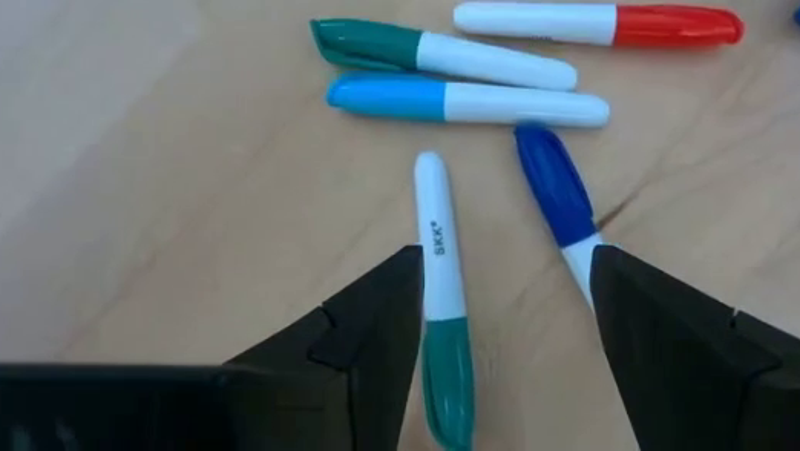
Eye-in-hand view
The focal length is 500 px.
Using column numbers that increase to the right, is the column of the red-capped marker located at <668, 26> the smaller number compared with the light-blue-capped marker located at <370, 92>?
No

Looking at this photo, which side of the red-capped marker located at <668, 26> holds the light-blue-capped marker located at <370, 92>, left or right?
Left

